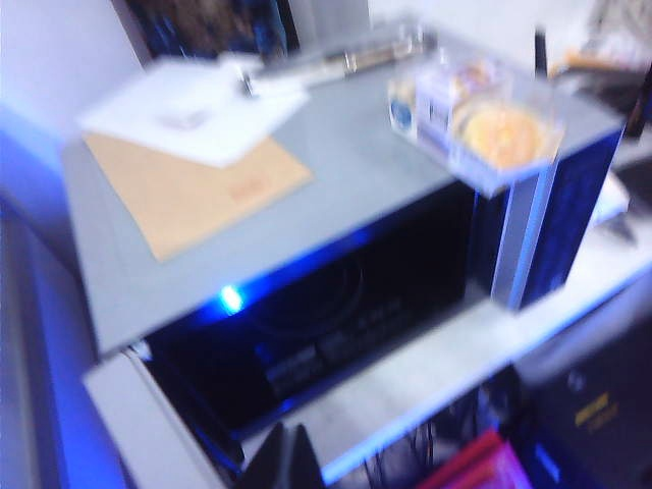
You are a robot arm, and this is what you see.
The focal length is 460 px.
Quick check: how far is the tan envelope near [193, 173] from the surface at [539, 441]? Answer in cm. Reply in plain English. As the crow flies, the tan envelope near [193, 173] to the surface at [539, 441] is 69.1 centimetres.
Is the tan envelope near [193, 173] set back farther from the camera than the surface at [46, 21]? nope
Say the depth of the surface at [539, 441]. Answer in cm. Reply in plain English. The depth at the surface at [539, 441] is 75.9 centimetres.
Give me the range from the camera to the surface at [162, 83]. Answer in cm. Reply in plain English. The camera sees the surface at [162, 83] at a depth of 54.4 centimetres.
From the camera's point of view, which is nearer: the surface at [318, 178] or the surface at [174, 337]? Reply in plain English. Of the surface at [318, 178] and the surface at [174, 337], nearest the camera position is the surface at [174, 337].
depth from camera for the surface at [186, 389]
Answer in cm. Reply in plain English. The camera sees the surface at [186, 389] at a depth of 37.2 centimetres.
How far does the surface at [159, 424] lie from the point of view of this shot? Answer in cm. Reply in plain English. Measured from the camera, the surface at [159, 424] is 27.2 centimetres away.
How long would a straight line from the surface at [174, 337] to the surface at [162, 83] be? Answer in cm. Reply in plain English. The distance separating the surface at [174, 337] and the surface at [162, 83] is roughly 34.5 centimetres.
